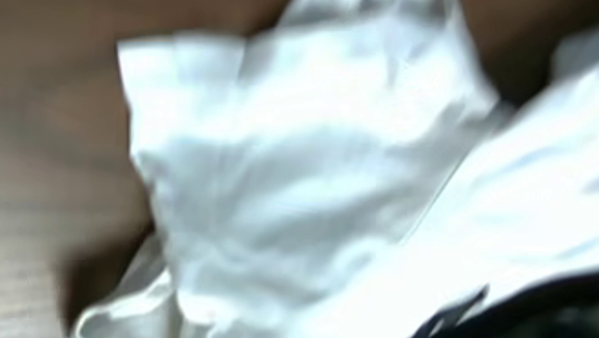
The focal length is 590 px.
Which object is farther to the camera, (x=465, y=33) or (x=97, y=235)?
(x=465, y=33)

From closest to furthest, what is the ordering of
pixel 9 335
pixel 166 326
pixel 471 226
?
pixel 9 335, pixel 166 326, pixel 471 226

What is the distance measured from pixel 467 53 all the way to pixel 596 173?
0.391 feet

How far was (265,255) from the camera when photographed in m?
0.27

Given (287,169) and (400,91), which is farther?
(400,91)

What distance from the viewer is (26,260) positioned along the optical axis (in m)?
0.25

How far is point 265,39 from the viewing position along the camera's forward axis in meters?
0.28

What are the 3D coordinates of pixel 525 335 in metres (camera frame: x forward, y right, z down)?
(0.417, 0.148, 0.111)

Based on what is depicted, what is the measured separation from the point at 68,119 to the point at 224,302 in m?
0.10

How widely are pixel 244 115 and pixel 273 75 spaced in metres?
0.02

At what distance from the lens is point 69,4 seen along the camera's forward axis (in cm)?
23.4

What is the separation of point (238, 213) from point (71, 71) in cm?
9.8

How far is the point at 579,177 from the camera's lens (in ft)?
1.21

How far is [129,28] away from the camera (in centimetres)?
25.0

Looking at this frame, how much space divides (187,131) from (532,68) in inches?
9.32

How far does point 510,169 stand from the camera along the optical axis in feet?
1.12

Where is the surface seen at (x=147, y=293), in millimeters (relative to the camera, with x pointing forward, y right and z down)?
(263, -70, 57)

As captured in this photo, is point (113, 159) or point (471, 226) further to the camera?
point (471, 226)

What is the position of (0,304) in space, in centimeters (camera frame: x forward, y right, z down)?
(24.7, -13.4, 6.1)

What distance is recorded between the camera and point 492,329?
1.352ft

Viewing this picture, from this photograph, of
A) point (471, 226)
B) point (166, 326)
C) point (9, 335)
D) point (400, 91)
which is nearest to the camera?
point (9, 335)

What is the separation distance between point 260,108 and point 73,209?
100 mm

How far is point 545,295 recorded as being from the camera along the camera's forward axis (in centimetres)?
45.3
